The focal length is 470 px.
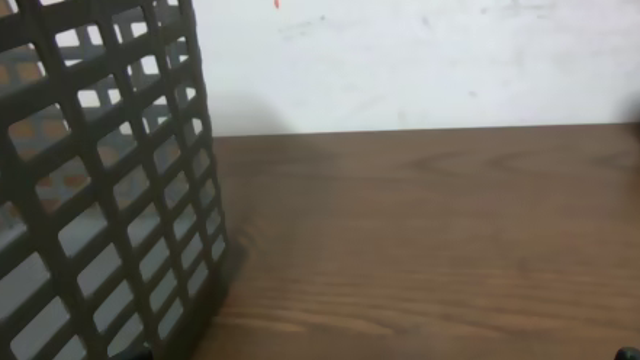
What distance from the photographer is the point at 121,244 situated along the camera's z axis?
23.9cm

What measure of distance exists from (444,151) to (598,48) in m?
0.21

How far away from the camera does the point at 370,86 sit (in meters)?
0.60

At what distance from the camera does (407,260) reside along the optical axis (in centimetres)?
38.2

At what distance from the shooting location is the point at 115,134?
23.6cm

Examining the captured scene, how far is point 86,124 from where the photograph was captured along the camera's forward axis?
0.704ft

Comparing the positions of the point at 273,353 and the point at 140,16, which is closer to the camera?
the point at 140,16

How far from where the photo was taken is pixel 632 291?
0.31 metres

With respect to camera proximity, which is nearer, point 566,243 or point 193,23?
point 193,23

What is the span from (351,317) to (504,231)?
15.9 centimetres

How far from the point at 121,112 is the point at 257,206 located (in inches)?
10.47

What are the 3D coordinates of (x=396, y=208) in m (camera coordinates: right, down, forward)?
(0.076, 0.028, 0.454)

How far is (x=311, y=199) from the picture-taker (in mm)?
492

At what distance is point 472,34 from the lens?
54.4 cm

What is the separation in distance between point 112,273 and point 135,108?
0.264 ft

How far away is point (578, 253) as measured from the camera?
0.35 metres

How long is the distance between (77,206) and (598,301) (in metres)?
0.32

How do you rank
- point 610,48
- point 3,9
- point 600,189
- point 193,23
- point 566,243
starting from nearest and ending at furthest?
point 3,9, point 193,23, point 566,243, point 600,189, point 610,48

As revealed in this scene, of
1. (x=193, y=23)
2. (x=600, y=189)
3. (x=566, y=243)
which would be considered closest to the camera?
(x=193, y=23)

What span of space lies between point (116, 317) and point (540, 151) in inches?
17.74

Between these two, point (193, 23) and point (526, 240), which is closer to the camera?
point (193, 23)

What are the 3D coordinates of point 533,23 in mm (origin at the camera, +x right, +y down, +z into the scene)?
(244, -179, 522)

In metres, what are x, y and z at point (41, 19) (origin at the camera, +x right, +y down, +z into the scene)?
(-0.102, -0.059, 0.191)
